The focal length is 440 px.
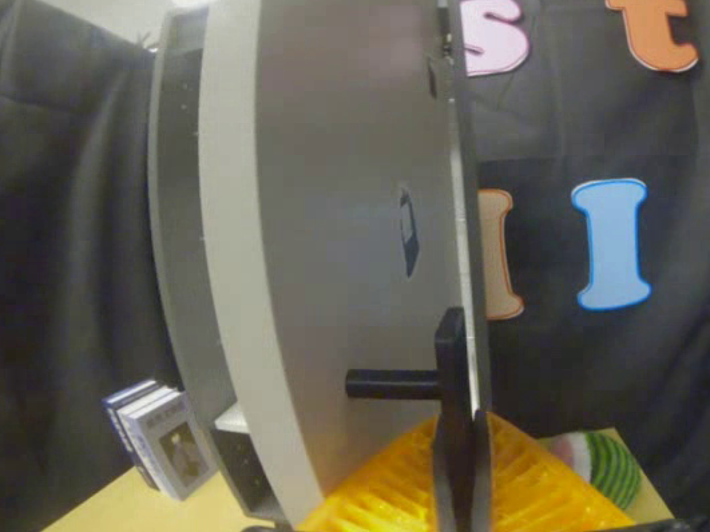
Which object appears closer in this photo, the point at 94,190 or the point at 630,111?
the point at 630,111

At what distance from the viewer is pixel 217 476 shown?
85.4 cm

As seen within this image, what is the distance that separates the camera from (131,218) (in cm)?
105.5

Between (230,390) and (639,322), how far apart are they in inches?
31.47

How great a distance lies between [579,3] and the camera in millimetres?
687

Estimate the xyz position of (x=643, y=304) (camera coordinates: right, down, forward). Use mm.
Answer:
(590, 100, 764)

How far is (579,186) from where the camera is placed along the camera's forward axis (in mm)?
770

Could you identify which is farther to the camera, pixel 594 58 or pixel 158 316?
pixel 158 316

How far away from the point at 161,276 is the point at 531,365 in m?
0.759

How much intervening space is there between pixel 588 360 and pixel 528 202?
419mm

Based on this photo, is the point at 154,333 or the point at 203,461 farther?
the point at 154,333

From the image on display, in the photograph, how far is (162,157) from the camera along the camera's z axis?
0.489 metres

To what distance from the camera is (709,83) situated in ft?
2.004

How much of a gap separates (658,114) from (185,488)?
133.3 centimetres

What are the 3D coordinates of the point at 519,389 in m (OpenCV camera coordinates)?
(0.354, 0.325, 0.897)

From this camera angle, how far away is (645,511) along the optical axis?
52.2cm

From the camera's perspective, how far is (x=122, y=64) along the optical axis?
3.283 ft

